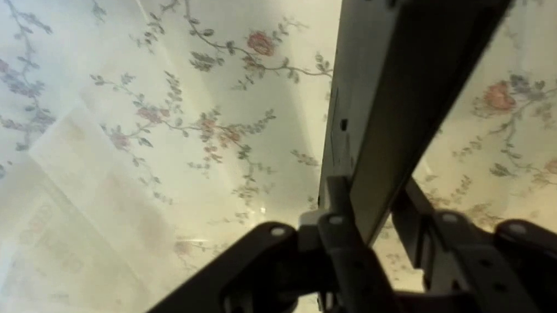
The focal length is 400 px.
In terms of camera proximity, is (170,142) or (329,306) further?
(170,142)

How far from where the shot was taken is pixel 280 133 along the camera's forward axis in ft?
1.439

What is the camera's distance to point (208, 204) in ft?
1.685

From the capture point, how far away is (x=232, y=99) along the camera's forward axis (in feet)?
1.359

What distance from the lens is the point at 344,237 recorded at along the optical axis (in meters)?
0.115

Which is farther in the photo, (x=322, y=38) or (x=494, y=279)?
(x=322, y=38)

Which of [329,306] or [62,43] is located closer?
[329,306]

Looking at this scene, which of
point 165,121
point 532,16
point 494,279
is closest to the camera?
point 494,279

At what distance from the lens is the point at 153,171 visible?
0.479 meters

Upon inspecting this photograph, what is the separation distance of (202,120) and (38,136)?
17.2 centimetres

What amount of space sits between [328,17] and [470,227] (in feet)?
0.890

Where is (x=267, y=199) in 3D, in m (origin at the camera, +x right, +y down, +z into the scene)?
(-0.014, 0.054, 0.505)

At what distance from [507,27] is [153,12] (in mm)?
309

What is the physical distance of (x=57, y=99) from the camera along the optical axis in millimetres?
411

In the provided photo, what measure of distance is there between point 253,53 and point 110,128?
177 millimetres

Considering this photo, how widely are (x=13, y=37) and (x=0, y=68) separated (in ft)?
0.127

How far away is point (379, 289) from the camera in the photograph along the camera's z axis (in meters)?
0.088

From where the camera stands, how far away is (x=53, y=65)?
0.387 meters

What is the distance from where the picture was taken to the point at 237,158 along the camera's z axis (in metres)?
0.464

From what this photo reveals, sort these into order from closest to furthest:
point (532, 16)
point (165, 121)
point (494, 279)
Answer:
point (494, 279), point (532, 16), point (165, 121)

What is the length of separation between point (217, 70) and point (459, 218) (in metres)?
0.309

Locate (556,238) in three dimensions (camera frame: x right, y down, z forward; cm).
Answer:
(7.9, 2.3, 11.0)

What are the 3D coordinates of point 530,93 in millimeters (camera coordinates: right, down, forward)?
(243, -61, 376)
